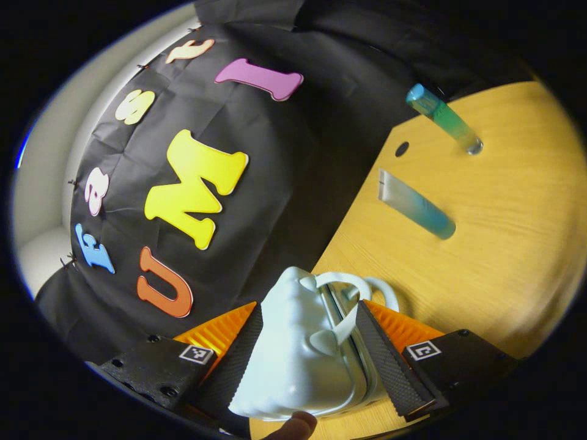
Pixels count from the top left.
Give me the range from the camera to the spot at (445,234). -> 19.0 cm
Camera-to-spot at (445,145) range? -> 25.7 cm
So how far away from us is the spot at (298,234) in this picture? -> 54.6 cm
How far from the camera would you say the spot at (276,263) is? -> 56.0 cm
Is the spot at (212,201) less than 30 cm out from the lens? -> nope
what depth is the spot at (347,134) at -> 49.8 cm
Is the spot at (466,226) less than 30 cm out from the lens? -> yep
